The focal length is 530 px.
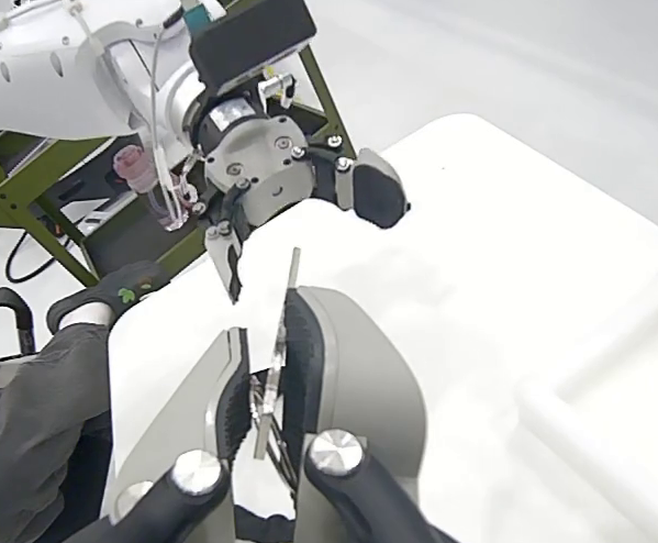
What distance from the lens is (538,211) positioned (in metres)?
0.571

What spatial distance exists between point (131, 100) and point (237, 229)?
160 mm

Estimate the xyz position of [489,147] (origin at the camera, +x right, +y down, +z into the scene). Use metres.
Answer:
(0.193, -0.152, 0.674)

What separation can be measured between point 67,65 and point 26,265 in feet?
7.769

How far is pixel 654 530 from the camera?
31.6 centimetres

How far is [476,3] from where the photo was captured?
7.450 ft

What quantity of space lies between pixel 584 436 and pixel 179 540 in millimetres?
344

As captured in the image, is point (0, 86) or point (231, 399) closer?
point (231, 399)

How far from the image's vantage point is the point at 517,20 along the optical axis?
80.79 inches

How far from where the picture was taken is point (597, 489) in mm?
351

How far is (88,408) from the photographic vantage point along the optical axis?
2.186ft

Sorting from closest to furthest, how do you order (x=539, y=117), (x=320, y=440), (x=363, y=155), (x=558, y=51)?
(x=320, y=440) < (x=363, y=155) < (x=539, y=117) < (x=558, y=51)

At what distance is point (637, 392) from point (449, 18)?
87.84 inches

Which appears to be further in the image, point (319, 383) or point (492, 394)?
point (492, 394)

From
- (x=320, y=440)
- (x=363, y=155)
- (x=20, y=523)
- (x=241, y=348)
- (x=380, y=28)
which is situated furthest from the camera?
(x=380, y=28)

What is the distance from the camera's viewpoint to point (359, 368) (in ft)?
0.332

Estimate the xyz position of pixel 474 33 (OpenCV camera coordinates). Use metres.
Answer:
(0.542, -0.909, 2.117)

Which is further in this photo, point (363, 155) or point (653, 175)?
point (653, 175)

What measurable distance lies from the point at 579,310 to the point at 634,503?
7.51 inches

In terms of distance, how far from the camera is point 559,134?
1.528 meters

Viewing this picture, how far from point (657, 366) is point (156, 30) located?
455 millimetres

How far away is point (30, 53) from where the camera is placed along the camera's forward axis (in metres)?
0.410

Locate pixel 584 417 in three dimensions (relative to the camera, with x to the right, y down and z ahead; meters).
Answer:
(0.185, 0.105, 0.384)
